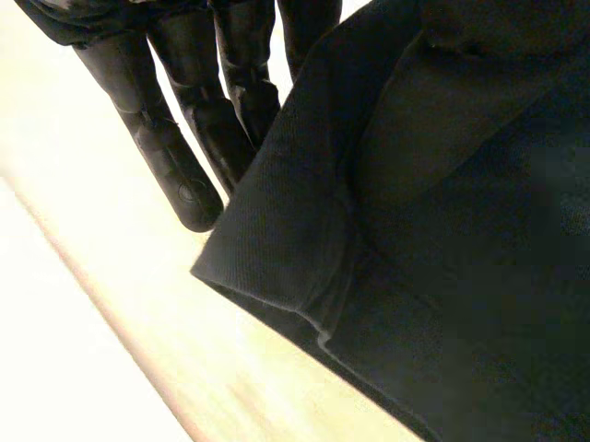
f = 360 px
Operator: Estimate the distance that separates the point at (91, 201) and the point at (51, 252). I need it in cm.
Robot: ~11.5 centimetres
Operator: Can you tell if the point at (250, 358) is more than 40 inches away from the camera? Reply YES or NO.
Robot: NO
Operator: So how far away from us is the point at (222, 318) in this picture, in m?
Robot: ~0.573 metres
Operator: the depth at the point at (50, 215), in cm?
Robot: ~67.3 centimetres
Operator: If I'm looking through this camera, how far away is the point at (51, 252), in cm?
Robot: ~64.3 centimetres
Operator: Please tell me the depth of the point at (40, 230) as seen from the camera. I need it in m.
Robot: ~0.664 metres
